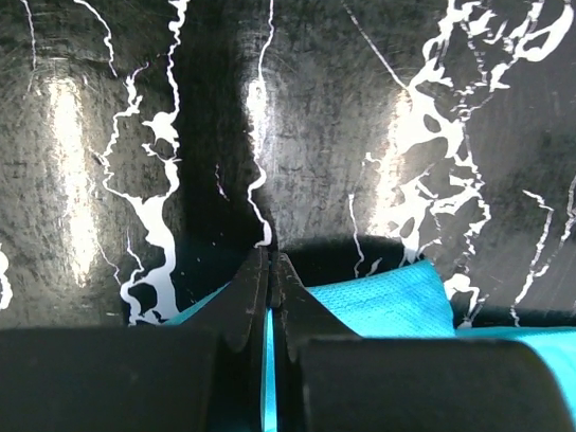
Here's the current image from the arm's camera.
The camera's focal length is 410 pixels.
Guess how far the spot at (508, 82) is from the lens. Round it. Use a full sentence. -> The spot at (508, 82) appears at a camera distance of 15 centimeters.
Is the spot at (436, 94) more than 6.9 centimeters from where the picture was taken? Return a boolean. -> True
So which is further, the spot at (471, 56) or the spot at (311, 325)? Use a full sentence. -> Between the spot at (471, 56) and the spot at (311, 325), the greater distance from the camera belongs to the spot at (471, 56).
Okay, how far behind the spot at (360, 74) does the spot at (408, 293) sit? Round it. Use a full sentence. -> The distance from the camera to the spot at (408, 293) exceeds that to the spot at (360, 74) by 4 centimeters.
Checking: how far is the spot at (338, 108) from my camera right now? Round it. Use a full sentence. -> Along the camera's viewing axis, the spot at (338, 108) is 14 centimeters out.
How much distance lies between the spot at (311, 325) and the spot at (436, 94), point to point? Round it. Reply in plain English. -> Straight-line distance, the spot at (311, 325) to the spot at (436, 94): 10 centimeters.
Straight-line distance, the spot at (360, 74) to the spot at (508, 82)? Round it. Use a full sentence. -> The actual distance between the spot at (360, 74) and the spot at (508, 82) is close to 6 centimeters.
